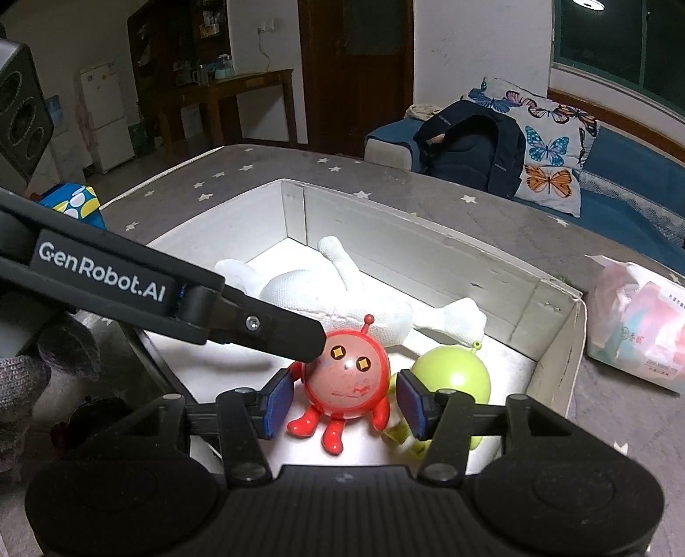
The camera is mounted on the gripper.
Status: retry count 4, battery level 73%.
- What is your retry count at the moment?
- My retry count is 4.
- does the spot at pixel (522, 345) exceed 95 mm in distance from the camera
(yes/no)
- yes
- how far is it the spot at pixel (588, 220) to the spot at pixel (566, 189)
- 157 mm
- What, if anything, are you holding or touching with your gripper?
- A round red toy with little legs is between my jaws and looks to be held, though I can't be certain they're gripping it.
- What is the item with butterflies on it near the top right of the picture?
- A white cushion
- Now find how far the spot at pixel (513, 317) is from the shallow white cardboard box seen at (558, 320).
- 34 mm
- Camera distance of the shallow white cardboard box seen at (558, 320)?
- 182 mm
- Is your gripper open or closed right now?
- My gripper is partly open, with a gap between its two jaws.
